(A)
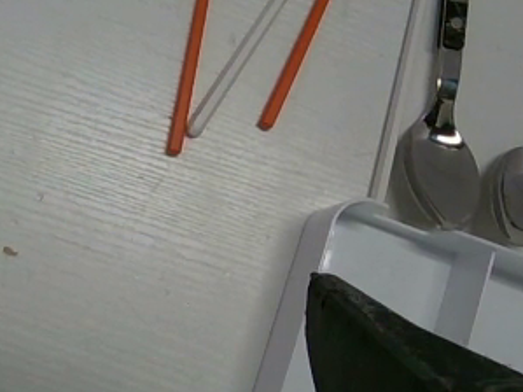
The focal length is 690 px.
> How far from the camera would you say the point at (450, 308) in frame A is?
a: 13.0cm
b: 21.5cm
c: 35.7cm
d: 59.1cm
c
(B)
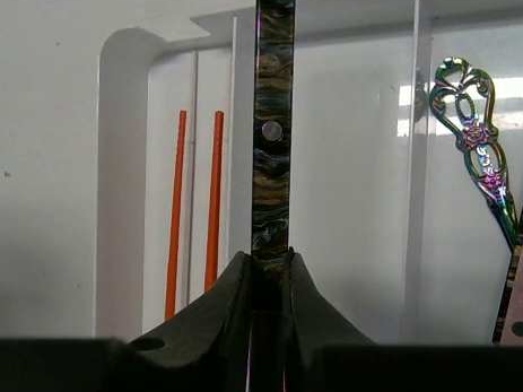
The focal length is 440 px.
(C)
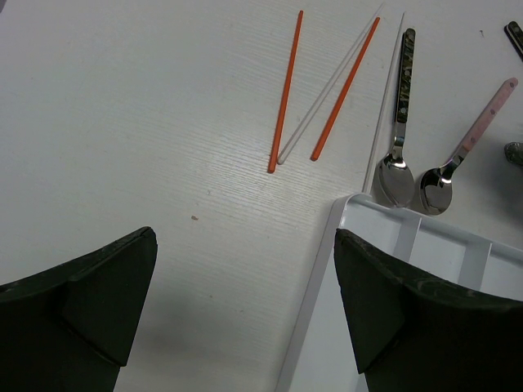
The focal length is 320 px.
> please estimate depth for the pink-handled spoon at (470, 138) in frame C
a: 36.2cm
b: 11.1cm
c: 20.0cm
a
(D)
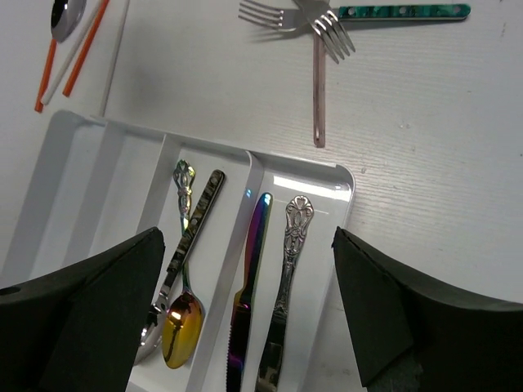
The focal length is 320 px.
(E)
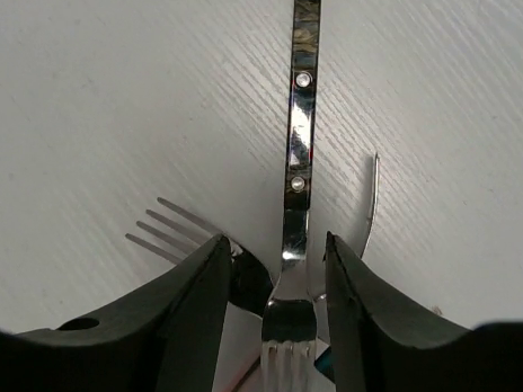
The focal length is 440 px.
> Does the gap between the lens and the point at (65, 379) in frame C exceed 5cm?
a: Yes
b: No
a
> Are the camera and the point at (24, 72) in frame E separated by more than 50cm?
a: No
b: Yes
a
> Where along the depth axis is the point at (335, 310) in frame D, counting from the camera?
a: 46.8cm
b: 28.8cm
b
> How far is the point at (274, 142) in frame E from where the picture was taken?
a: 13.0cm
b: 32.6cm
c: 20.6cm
c
